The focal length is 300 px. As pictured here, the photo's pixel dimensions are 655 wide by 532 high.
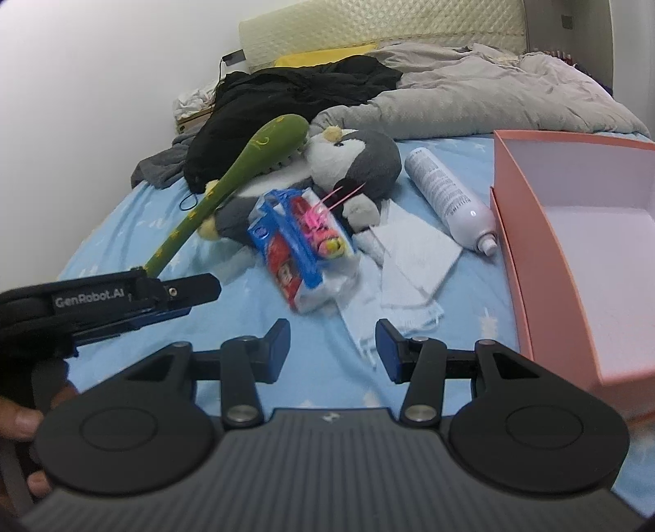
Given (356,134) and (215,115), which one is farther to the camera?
(215,115)

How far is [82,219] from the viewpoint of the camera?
112.3 centimetres

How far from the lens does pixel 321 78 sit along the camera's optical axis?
2.119ft

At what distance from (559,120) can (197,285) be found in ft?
2.400

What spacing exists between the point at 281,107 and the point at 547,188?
52.7 cm

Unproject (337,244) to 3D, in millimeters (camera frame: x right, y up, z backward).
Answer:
(4, 9, -303)

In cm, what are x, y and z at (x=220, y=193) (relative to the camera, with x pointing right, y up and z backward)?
(-15.8, 8.5, -40.2)

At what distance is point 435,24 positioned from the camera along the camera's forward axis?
1.325 metres

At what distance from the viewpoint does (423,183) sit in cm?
41.5

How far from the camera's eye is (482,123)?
0.534 m

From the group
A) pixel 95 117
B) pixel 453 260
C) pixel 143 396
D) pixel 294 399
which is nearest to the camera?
pixel 143 396

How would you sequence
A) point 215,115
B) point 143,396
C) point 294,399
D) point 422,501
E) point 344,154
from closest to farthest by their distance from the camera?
1. point 422,501
2. point 143,396
3. point 294,399
4. point 344,154
5. point 215,115

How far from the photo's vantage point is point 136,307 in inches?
4.88

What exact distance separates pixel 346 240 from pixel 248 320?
145mm

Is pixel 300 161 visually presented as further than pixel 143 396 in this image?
Yes

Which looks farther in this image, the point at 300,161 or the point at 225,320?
the point at 300,161

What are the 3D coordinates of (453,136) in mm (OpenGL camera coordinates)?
(256, 250, -577)

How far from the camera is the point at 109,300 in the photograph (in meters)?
0.112

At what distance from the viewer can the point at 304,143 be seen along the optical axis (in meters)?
0.417

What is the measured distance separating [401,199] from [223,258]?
11.21 inches

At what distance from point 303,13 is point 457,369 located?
2.029m

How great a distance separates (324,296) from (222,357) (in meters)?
0.239

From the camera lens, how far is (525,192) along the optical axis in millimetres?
226
